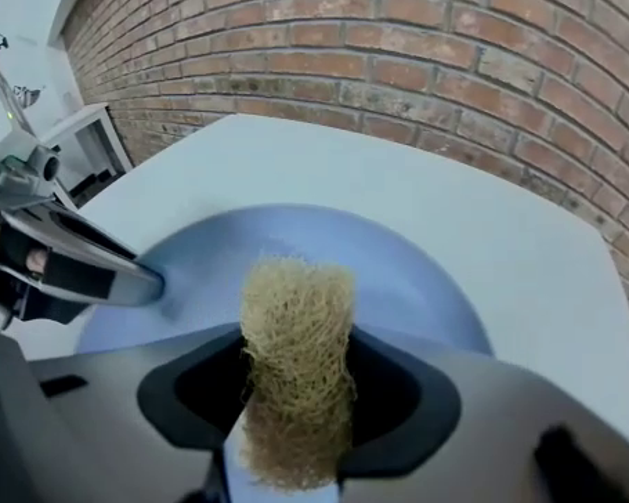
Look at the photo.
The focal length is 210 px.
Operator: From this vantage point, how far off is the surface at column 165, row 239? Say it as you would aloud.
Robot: one hundred thirty-seven millimetres
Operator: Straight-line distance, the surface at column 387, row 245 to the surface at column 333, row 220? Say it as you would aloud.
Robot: forty-six millimetres
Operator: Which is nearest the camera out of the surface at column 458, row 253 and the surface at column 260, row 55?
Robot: the surface at column 458, row 253
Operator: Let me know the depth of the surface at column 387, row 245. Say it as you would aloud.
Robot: one hundred fifty-four millimetres
